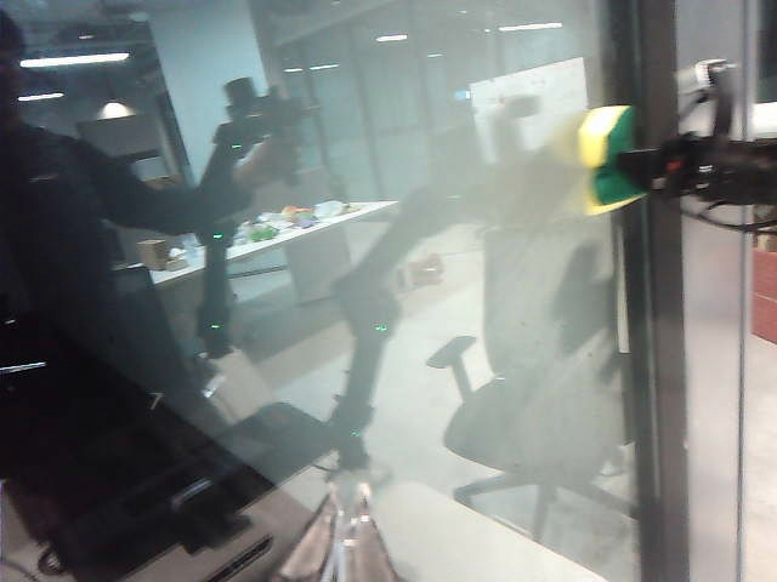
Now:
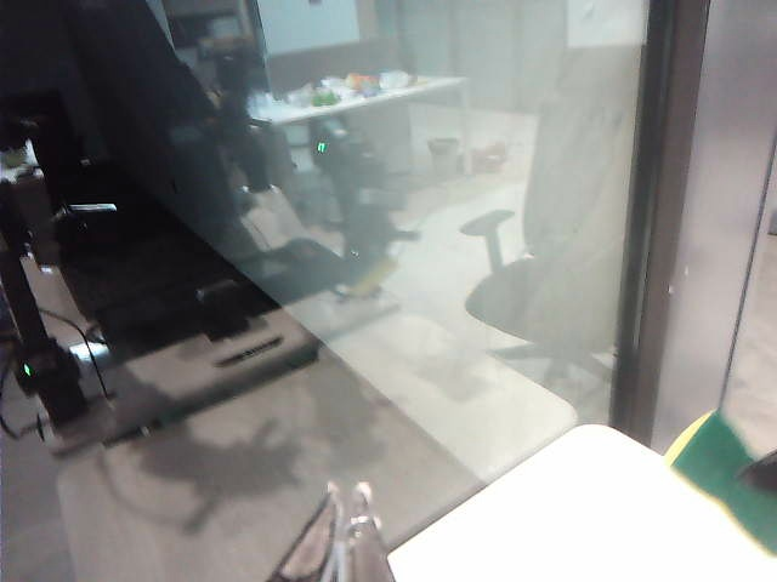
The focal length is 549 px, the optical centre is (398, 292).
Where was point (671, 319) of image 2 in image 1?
[691, 472]
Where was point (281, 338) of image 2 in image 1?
[270, 539]
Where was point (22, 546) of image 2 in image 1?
out of view
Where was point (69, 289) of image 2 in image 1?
[17, 508]
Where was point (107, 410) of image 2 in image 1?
out of view
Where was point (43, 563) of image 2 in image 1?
out of view
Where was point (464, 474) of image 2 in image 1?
out of view
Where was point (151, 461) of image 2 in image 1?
out of view
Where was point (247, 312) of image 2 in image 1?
[226, 509]
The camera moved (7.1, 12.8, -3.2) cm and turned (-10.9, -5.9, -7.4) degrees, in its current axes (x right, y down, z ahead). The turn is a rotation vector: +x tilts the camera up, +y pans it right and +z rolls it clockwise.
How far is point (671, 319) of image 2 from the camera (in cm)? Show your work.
Match in image 1: (691, 472)
Lens distortion: small
With the camera's turn undone = (691, 472) rotated by (10.9, 5.9, 7.4) degrees = (731, 409)
Shift in y = 409 - 319 = 90 px
Pixels from centre = 409 - 292 = 117 px
Depth = (focal length × move down - pixels from centre × move ahead) / shift = (549 × 12.8 - 117 × (-3.2)) / 90 = (7027.2 - (-374.4)) / 90 = 7401.6 / 90 = 82.2 cm
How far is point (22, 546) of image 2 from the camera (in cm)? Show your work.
Match in image 1: out of view, so can't triangulate
Depth by eye ≈ 76.4 cm
